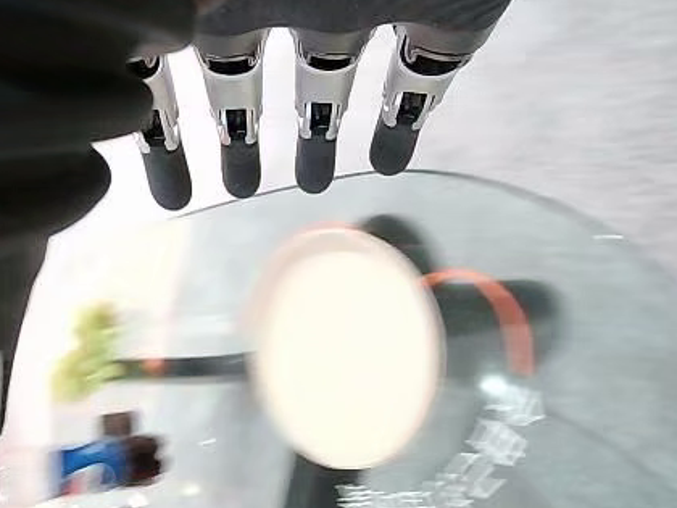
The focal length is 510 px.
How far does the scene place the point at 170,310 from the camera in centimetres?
68.7

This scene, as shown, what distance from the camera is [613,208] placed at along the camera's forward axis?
69.2 cm

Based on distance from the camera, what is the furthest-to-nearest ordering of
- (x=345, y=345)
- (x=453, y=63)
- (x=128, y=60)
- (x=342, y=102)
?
(x=345, y=345)
(x=342, y=102)
(x=453, y=63)
(x=128, y=60)

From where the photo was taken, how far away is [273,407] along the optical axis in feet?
1.389

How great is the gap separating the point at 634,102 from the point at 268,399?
595 millimetres

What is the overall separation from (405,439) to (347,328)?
3.86 inches

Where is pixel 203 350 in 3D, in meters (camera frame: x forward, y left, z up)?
(0.627, 0.170, -0.124)

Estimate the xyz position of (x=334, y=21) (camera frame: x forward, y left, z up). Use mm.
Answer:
(85, 1, 37)

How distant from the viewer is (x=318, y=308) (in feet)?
1.435

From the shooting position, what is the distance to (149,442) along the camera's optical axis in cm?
56.7

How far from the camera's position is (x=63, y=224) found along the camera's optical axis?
0.186 ft

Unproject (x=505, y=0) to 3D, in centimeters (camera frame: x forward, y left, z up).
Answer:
(9.1, -2.7, 4.1)

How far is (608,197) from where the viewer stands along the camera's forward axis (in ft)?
2.285

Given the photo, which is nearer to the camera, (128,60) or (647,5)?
(128,60)

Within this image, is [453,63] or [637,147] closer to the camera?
[453,63]

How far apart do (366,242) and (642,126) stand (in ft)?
1.572

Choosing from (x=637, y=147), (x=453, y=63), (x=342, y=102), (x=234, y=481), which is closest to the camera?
(x=453, y=63)

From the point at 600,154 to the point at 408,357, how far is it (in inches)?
19.03

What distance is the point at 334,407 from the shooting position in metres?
0.404

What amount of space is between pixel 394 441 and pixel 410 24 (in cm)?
32.2

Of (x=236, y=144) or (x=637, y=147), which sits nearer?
(x=236, y=144)

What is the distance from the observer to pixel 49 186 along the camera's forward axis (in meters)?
0.052
